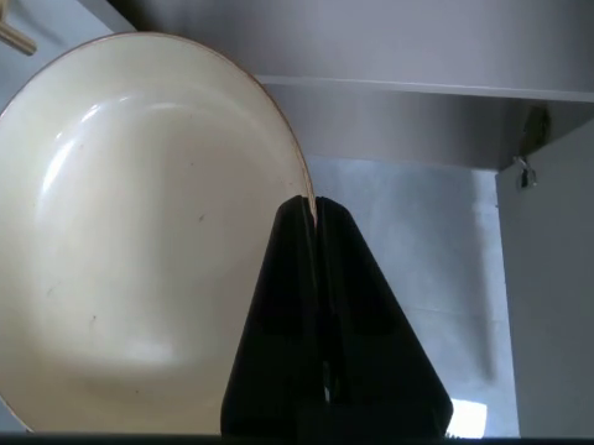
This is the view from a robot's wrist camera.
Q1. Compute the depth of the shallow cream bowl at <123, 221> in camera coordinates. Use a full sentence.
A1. The shallow cream bowl at <123, 221> sits 17.6 cm from the camera.

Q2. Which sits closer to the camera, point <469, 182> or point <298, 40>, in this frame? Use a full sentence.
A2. In the comparison between point <469, 182> and point <298, 40>, the closer to the camera is point <298, 40>.

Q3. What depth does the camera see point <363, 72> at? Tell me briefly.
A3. The camera sees point <363, 72> at a depth of 39.5 cm.

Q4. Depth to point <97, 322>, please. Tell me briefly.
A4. From the lens, point <97, 322> is about 17.4 cm away.

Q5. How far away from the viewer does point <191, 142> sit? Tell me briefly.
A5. The camera's distance to point <191, 142> comes out to 16.7 cm.

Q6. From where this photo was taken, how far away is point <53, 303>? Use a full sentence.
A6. From where the picture was taken, point <53, 303> is about 17.3 cm away.

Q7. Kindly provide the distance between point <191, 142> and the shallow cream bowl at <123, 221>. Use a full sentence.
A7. The direct distance between point <191, 142> and the shallow cream bowl at <123, 221> works out to 4.7 cm.

